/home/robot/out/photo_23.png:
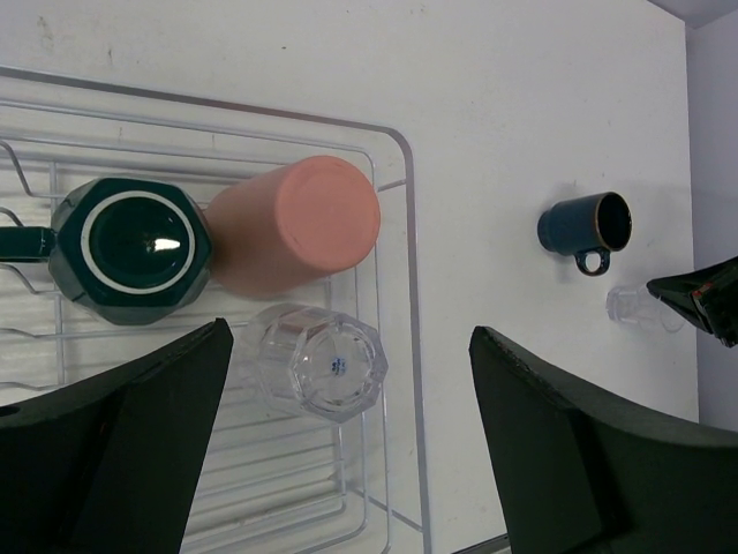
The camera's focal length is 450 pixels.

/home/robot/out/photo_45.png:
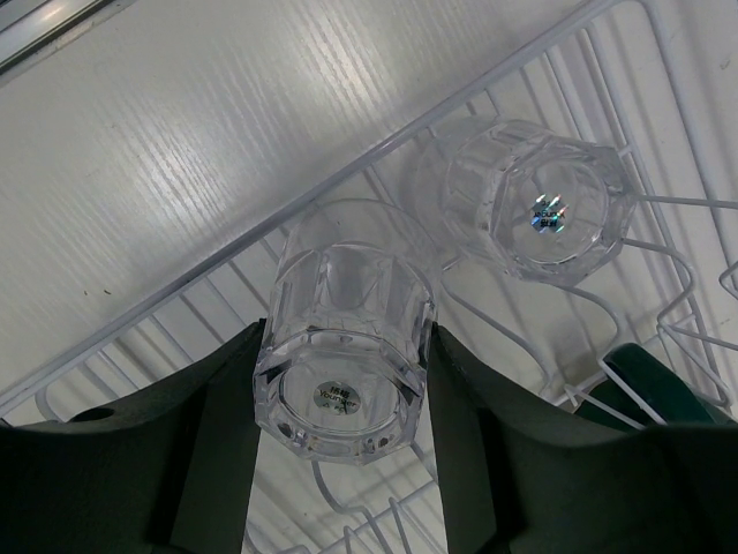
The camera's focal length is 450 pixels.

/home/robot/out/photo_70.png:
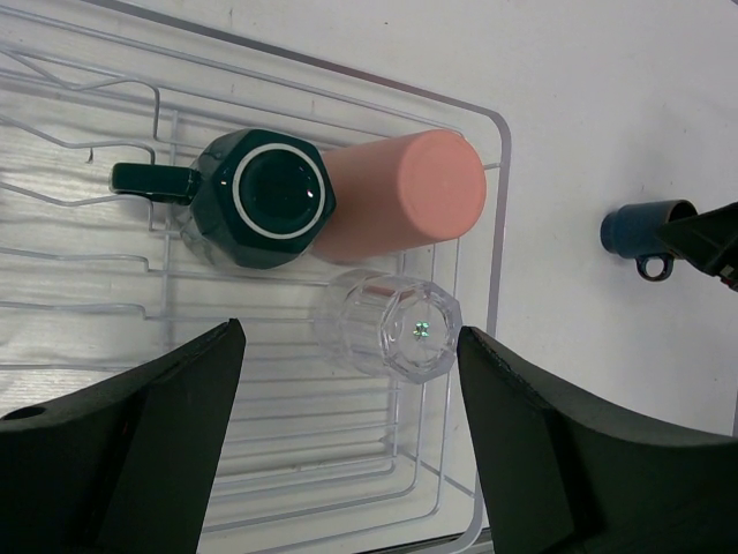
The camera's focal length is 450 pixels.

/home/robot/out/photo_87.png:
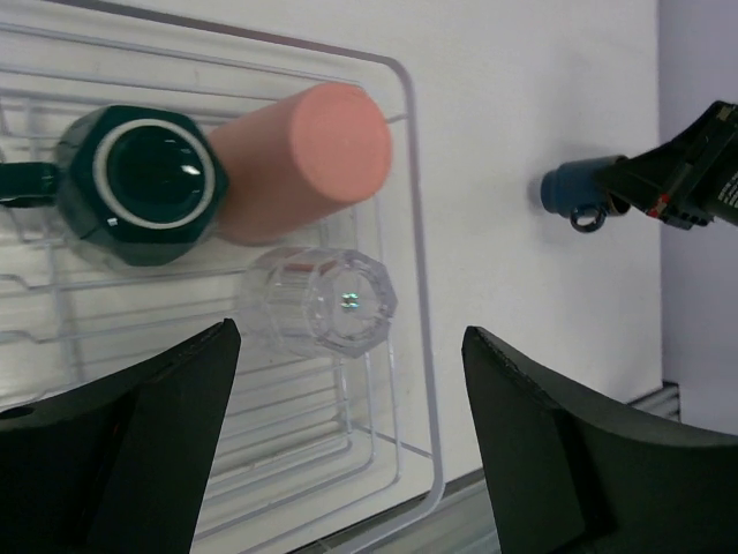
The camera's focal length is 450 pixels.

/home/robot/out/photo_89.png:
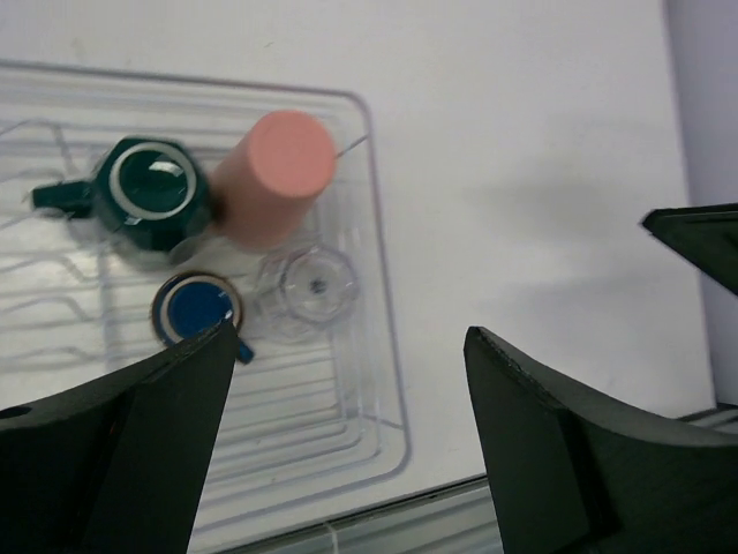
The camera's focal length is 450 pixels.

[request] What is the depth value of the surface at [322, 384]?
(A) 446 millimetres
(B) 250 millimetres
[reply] A
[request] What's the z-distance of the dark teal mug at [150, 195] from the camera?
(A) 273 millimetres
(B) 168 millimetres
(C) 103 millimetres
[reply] A
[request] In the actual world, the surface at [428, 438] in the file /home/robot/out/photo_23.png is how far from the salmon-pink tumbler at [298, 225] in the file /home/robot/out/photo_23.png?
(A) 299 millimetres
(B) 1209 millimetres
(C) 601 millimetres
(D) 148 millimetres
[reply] A
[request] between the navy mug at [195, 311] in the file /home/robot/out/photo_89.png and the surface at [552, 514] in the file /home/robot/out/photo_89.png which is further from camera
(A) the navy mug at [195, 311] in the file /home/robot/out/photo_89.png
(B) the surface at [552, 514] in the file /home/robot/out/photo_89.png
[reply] A
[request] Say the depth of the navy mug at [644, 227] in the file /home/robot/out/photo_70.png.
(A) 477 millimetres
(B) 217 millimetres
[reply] A
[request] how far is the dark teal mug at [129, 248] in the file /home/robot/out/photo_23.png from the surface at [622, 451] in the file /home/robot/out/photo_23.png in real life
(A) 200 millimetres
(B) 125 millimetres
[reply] A
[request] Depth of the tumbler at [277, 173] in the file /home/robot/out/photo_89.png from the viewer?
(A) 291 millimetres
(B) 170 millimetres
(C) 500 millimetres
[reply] A
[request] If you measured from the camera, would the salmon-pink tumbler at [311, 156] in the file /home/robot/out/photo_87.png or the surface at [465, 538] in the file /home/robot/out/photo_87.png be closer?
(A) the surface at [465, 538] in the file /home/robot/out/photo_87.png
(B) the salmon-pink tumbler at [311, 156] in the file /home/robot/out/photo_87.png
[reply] B
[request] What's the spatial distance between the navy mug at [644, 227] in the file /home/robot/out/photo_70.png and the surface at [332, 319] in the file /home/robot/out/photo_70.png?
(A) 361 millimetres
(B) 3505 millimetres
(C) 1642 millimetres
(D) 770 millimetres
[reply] A
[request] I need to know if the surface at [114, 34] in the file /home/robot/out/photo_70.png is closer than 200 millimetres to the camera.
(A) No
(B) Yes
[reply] A
